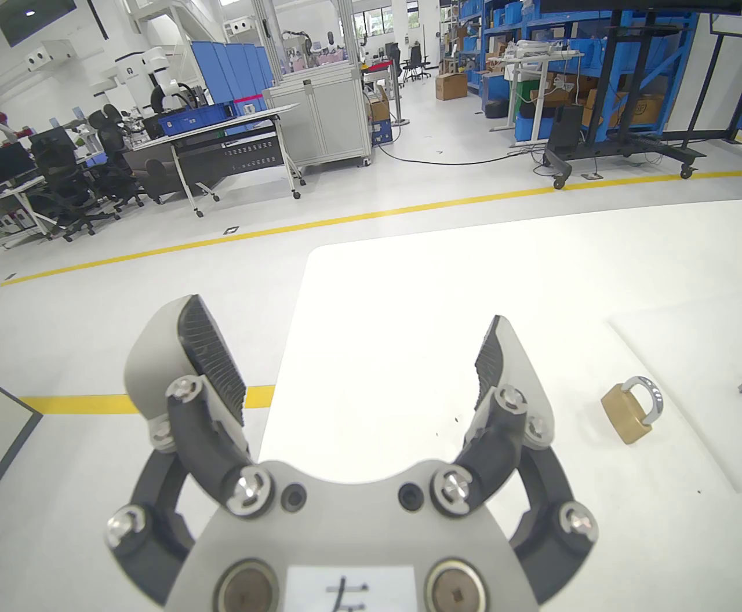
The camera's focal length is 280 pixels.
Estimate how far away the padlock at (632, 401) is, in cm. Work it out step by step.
Real span ≈ 4.2 cm
Opposite edges: (621, 383), (650, 430)
Span in pixels = sqrt((650 - 621)^2 + (430 - 383)^2) = 55 px
Depth = focal length * real span / span in pixels = 280 * 4.2 / 55 = 21.4 cm
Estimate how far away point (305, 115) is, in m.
2.65
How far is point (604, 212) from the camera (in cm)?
46.6
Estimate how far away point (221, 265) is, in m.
1.97
